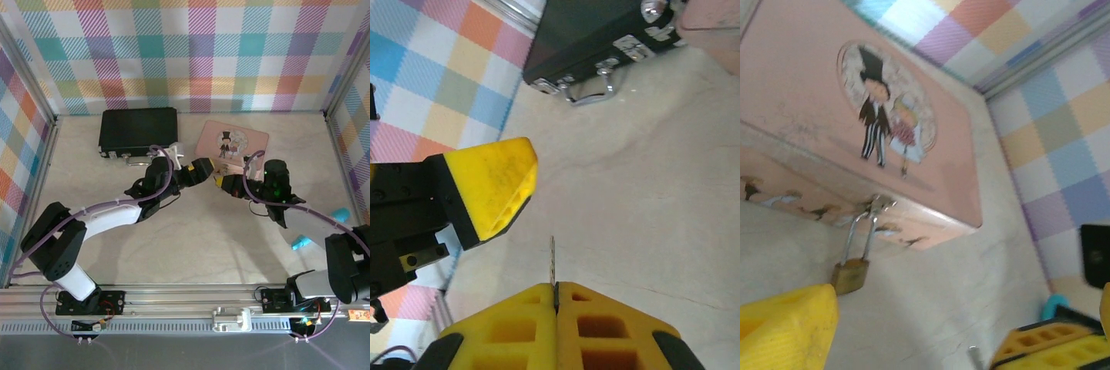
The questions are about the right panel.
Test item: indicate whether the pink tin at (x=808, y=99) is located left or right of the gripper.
left
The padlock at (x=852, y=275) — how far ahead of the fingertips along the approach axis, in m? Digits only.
0.124
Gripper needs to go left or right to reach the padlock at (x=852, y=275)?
left
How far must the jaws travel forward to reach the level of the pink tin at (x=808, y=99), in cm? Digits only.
14.1
